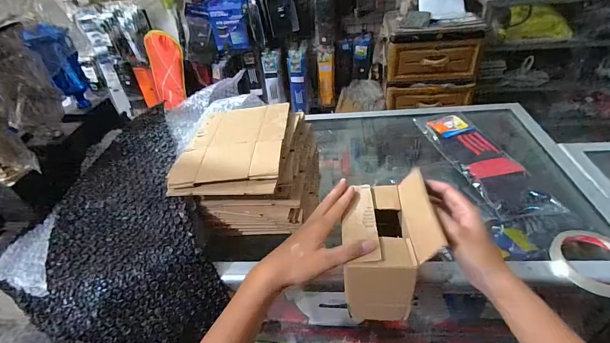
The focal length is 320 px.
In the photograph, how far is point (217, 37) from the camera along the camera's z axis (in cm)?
174.3

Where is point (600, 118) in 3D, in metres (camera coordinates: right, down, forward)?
(1.683, -0.303, 1.795)

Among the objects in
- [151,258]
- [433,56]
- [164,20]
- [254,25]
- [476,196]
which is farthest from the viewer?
[164,20]

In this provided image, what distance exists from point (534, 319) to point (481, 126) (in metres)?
0.57

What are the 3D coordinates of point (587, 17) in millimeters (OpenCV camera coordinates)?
(1369, -746, 1528)

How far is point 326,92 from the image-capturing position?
196.4 cm

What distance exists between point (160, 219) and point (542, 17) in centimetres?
195.2

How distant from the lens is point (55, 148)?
1.993 ft

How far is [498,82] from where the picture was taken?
1819 millimetres

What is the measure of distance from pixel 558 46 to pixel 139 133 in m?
2.02

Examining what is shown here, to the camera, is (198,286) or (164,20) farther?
(164,20)

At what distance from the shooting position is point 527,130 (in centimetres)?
62.7

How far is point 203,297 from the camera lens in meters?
0.44

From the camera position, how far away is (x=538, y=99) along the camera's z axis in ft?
5.93

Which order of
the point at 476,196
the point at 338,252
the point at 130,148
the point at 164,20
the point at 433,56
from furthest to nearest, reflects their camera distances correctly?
the point at 164,20
the point at 433,56
the point at 130,148
the point at 476,196
the point at 338,252

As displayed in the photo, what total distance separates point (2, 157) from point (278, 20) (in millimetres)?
1543

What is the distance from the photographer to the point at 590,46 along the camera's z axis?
1.61 meters

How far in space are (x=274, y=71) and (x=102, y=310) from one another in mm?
1691

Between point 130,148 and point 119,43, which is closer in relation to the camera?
point 130,148

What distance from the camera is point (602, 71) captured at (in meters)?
1.68

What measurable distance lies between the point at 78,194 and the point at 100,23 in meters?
1.69

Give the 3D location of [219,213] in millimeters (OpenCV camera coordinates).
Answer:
(-132, 65, 484)

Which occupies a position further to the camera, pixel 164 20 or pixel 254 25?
pixel 164 20
